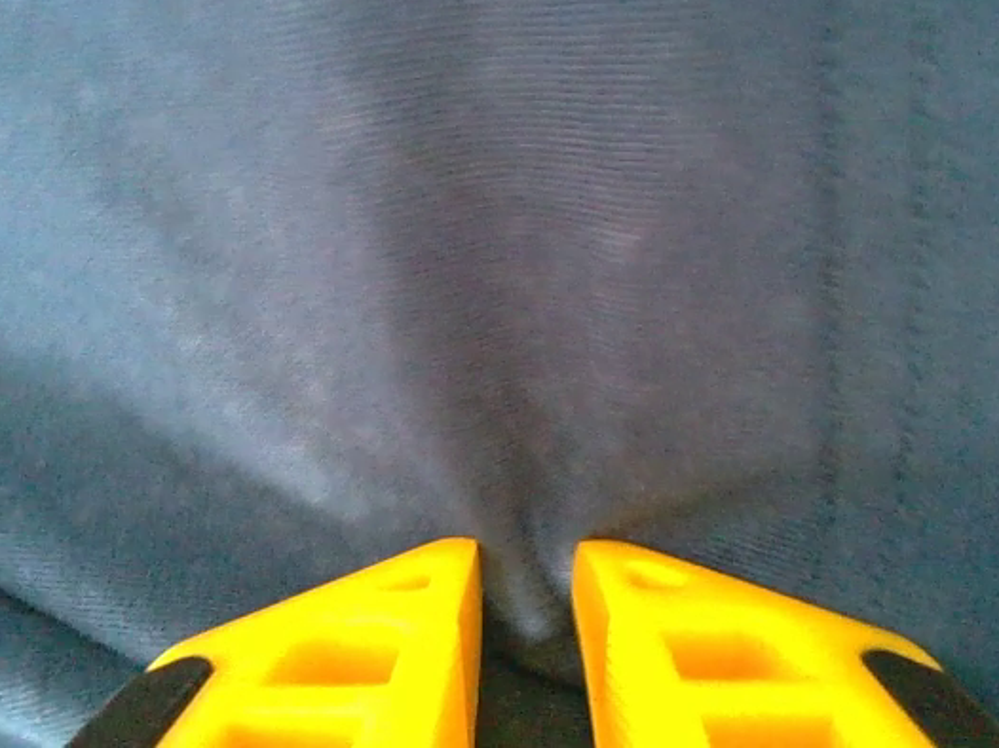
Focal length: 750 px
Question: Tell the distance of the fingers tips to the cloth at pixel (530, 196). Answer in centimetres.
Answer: 5.0

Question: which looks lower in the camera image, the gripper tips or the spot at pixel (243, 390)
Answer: the gripper tips

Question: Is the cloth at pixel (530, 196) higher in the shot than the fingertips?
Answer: yes

